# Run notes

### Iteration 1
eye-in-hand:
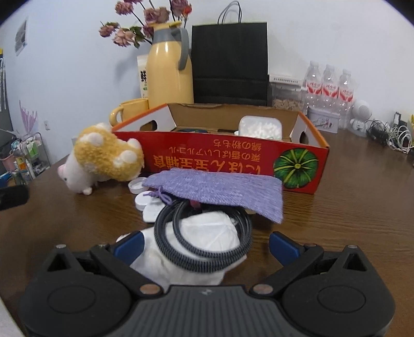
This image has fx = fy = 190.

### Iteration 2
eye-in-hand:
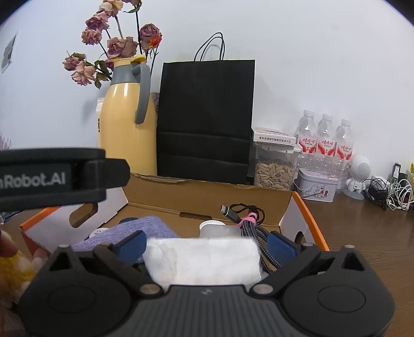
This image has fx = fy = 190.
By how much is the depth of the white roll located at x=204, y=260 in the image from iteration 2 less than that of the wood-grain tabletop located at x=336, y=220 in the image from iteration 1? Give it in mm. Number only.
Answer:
41
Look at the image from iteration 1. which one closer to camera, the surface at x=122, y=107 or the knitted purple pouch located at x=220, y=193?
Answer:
knitted purple pouch located at x=220, y=193
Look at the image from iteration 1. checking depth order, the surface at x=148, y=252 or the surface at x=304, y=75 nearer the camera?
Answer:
surface at x=148, y=252
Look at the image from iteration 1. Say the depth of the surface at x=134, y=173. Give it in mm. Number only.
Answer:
246
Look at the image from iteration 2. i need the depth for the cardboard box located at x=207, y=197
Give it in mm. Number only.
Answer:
324
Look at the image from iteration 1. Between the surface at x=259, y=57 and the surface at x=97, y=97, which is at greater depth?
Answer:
surface at x=97, y=97
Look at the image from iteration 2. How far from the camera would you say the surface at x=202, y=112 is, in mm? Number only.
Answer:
460
